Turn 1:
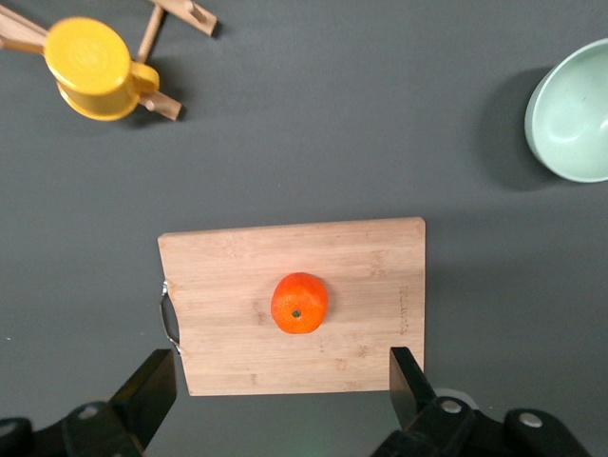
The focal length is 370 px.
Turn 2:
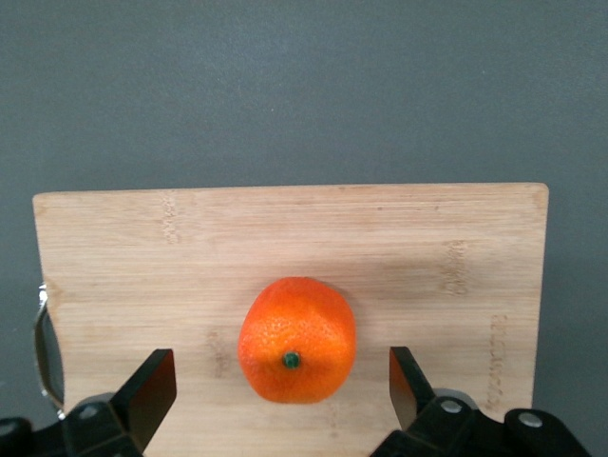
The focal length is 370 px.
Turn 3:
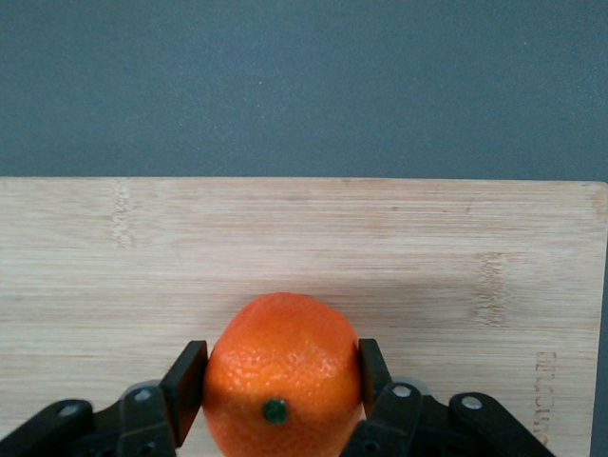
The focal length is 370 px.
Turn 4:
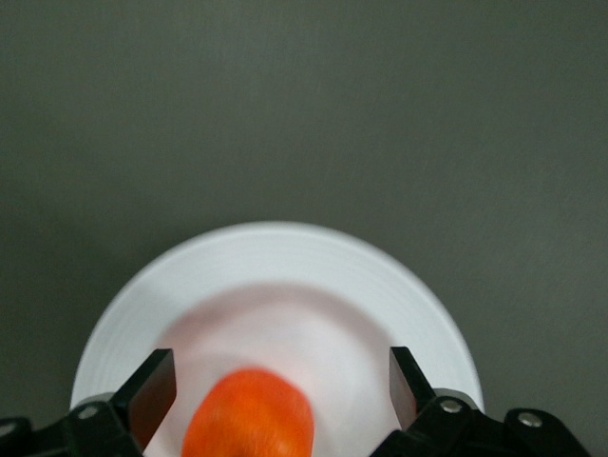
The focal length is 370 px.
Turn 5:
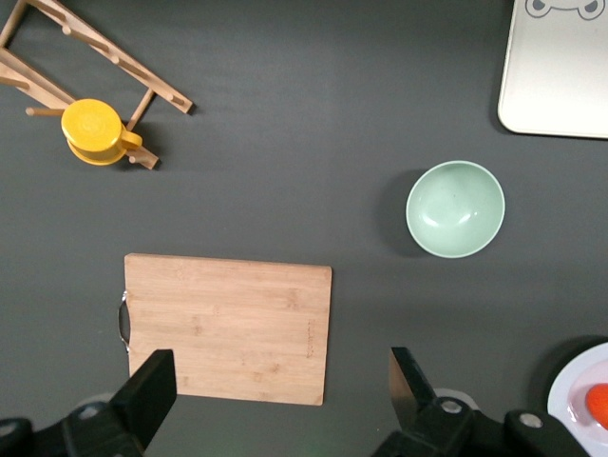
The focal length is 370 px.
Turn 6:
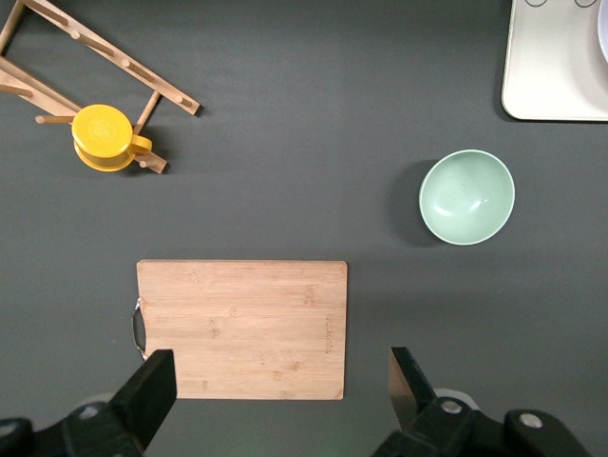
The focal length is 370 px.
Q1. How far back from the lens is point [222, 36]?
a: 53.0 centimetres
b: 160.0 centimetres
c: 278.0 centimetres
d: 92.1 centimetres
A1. a: 53.0 centimetres

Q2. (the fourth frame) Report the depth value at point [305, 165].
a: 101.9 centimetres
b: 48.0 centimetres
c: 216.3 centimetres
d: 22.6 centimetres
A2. d: 22.6 centimetres

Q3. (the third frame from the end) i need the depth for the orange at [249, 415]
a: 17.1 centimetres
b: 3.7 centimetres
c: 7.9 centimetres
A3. a: 17.1 centimetres

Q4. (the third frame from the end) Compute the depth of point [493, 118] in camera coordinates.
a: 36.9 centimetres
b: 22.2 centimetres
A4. b: 22.2 centimetres

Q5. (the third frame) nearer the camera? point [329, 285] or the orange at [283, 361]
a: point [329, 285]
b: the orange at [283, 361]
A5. b: the orange at [283, 361]

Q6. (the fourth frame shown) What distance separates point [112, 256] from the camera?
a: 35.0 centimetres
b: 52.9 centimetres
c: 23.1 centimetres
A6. c: 23.1 centimetres

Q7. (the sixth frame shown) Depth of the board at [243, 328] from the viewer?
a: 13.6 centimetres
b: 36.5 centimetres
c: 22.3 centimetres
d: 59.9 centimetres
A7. d: 59.9 centimetres

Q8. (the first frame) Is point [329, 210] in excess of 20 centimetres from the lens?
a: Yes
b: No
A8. a: Yes

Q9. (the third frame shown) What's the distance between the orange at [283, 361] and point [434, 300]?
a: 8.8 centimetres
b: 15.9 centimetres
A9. a: 8.8 centimetres

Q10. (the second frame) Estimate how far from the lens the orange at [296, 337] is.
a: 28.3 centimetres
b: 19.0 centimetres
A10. b: 19.0 centimetres

